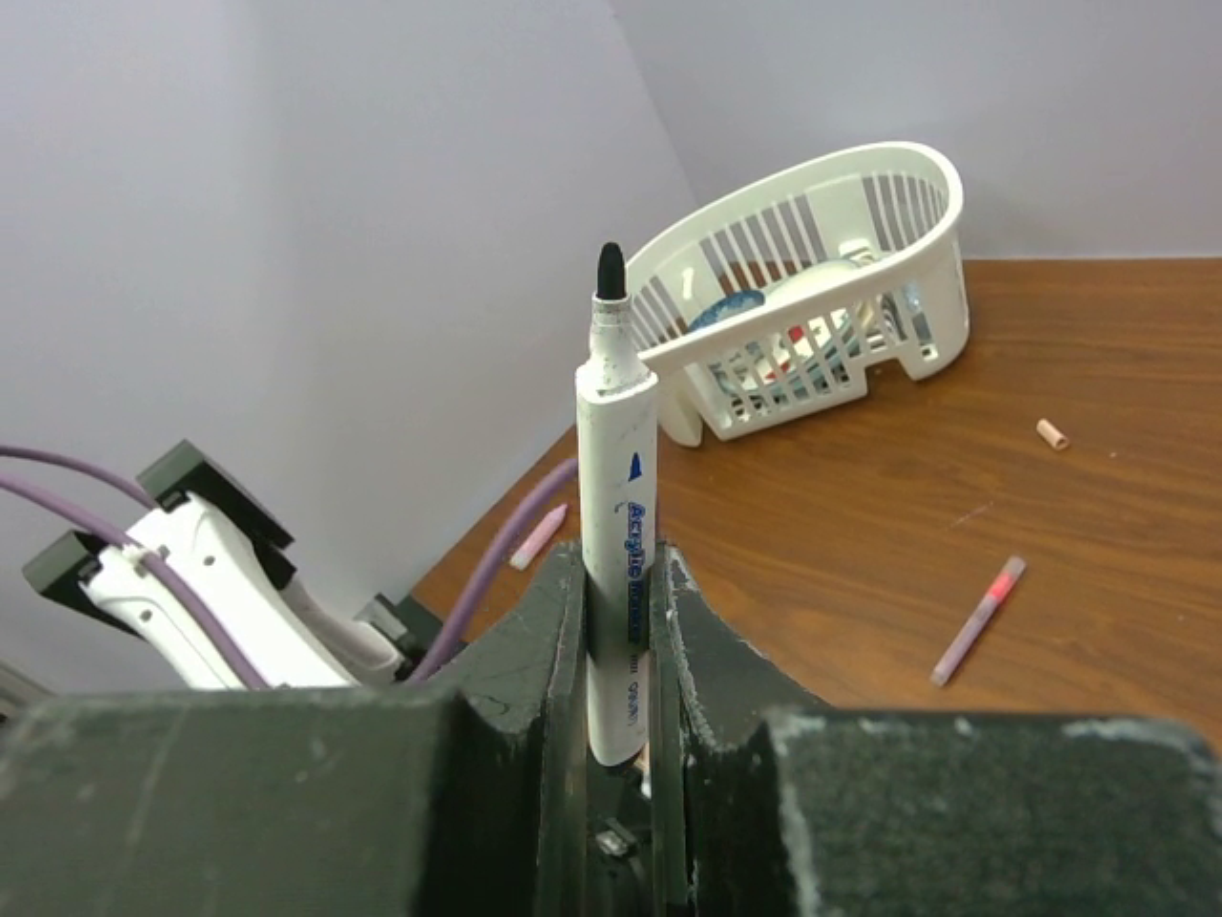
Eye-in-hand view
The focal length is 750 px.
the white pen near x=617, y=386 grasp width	0.5 inches
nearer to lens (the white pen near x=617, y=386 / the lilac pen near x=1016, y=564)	The white pen
